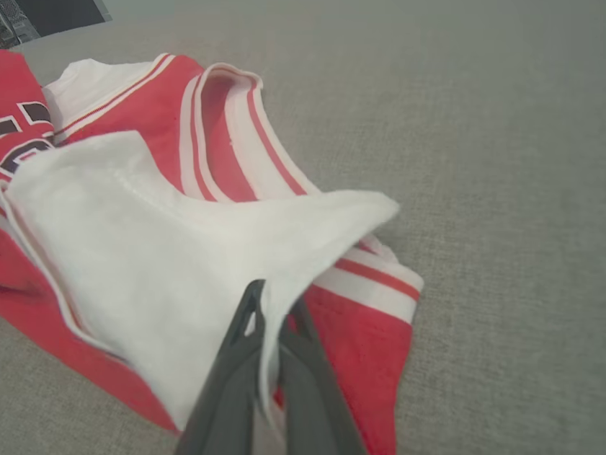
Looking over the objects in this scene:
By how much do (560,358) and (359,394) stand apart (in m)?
0.06

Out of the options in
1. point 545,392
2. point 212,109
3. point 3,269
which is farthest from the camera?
point 212,109

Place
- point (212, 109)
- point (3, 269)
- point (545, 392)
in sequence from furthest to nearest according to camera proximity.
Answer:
point (212, 109)
point (3, 269)
point (545, 392)

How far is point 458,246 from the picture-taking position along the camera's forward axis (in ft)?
0.42

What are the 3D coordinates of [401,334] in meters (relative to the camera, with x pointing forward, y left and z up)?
(0.114, -0.030, -0.033)

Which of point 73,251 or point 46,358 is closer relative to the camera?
point 73,251

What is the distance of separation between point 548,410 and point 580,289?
39 mm

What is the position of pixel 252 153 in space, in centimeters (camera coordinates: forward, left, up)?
(17.1, 2.4, 3.6)

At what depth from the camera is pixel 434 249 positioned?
0.426 ft

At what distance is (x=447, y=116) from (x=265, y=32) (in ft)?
0.54

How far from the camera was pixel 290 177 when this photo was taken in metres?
0.16

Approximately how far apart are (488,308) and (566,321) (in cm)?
2.1

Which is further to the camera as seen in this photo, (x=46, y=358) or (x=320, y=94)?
(x=320, y=94)

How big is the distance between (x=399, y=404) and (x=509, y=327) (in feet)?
0.13

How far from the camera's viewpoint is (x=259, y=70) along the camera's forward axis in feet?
0.75

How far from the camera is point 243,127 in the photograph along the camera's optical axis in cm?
18.3

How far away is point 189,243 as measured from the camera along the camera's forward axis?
120 mm

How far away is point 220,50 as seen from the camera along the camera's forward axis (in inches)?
10.16

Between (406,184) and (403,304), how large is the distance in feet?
0.18

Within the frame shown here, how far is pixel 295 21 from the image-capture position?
10.42 inches

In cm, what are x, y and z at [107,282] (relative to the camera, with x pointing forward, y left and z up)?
(10.2, 5.9, -1.7)

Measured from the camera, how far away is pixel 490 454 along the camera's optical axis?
96mm

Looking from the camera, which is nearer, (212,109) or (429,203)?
(429,203)
